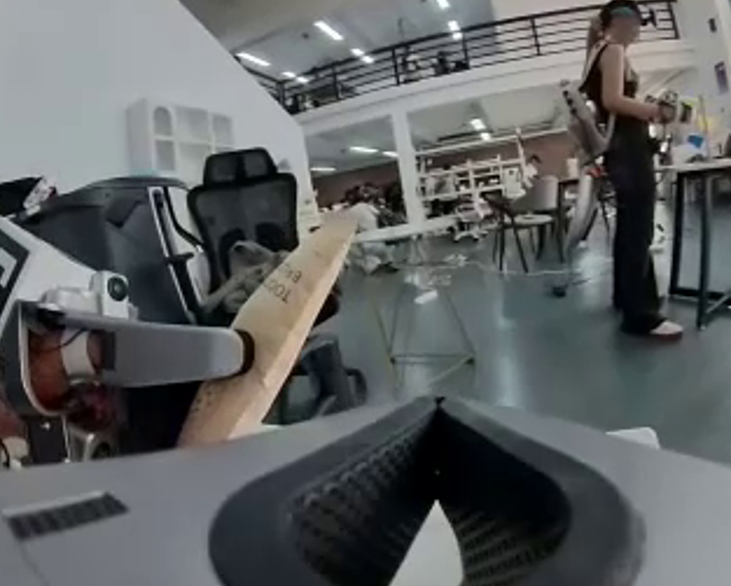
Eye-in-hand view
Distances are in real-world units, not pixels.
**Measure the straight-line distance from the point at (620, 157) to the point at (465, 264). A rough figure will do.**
Roughly 7 feet

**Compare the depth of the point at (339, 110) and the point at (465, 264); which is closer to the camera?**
The point at (465, 264)

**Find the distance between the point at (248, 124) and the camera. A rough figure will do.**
Roughly 12 feet

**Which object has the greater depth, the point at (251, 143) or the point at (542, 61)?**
The point at (542, 61)

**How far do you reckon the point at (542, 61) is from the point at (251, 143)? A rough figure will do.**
Roughly 15 feet

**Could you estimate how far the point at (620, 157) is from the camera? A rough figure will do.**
Roughly 4 feet

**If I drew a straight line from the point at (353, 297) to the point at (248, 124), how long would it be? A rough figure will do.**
Roughly 8 feet

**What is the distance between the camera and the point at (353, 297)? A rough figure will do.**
Roughly 10 feet

